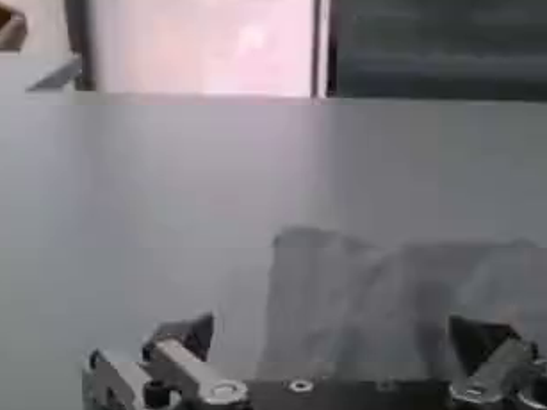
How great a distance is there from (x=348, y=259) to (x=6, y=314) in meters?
0.17

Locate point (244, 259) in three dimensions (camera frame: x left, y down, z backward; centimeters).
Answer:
(1.5, 3.0, -32.6)

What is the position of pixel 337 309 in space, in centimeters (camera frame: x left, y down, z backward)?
(-3.1, 4.9, -27.8)

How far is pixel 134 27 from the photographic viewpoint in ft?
5.63

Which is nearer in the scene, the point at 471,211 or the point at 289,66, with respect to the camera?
the point at 471,211

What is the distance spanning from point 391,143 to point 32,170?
28.5 cm

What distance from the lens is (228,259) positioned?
0.33 m

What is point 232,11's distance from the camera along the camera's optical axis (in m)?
1.67

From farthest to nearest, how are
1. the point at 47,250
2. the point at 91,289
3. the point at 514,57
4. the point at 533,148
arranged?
the point at 514,57 > the point at 533,148 > the point at 47,250 > the point at 91,289

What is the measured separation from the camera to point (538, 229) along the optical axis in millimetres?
356

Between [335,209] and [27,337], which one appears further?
[335,209]

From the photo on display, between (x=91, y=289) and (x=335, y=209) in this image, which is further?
(x=335, y=209)

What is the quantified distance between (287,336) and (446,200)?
0.18 meters

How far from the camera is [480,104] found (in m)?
0.61

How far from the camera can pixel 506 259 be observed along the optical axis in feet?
1.04

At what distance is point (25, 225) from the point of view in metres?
0.36

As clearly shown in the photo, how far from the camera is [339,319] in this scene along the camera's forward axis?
0.27 meters

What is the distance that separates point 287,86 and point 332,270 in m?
1.49

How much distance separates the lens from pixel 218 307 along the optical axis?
0.930 feet

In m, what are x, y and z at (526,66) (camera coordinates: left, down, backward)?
(-0.485, -0.265, -1.096)

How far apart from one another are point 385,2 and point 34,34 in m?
1.04

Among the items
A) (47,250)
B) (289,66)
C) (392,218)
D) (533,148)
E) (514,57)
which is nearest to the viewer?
(47,250)

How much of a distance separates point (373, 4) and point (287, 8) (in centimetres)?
30.8
